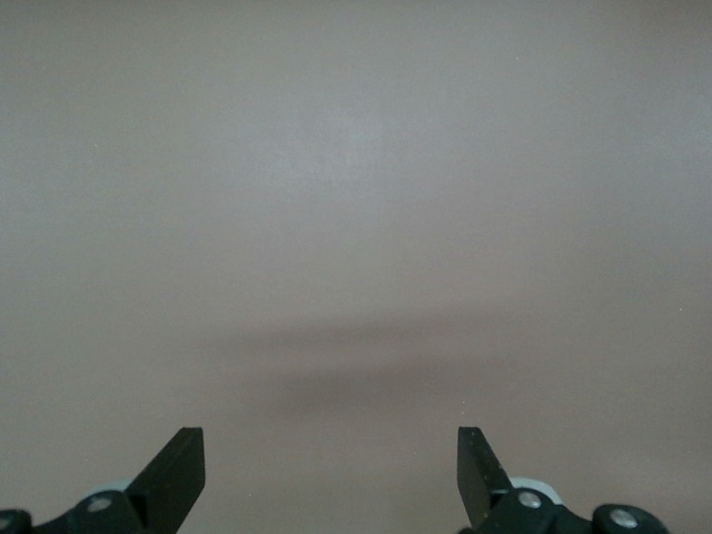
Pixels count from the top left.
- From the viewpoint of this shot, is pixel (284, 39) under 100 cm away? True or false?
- true
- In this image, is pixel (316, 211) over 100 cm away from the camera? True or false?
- false
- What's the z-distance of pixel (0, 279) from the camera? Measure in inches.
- Around 22.9 in.
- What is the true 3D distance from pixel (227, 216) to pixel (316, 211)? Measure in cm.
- 12.0 cm or so.
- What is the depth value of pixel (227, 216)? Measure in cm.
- Depth: 58.0 cm.
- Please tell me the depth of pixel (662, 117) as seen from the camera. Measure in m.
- Its depth is about 0.578 m.
